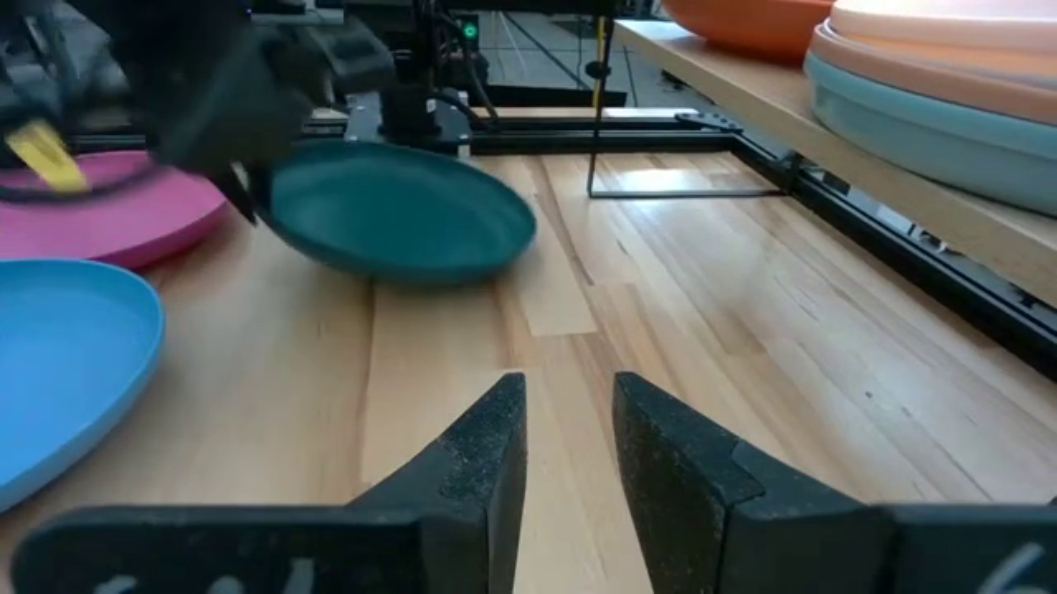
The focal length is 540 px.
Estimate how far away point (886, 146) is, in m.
0.160
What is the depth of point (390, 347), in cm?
30.5
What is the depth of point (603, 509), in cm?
22.6
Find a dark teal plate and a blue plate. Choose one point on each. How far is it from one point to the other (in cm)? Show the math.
Dark teal plate: pixel (398, 241), depth ≈ 37.3 cm
Blue plate: pixel (985, 150), depth ≈ 13.5 cm
Offset in the image plane ≈ 20.6 cm
Depth offset = 37.3 − 13.5 = 23.8 cm
Straight-line distance = √(offset in the image plane² + depth offset²) = √(20.6² + 23.8²) = 31.5 cm
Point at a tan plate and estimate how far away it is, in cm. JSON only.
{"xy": [996, 96], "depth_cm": 12.7}
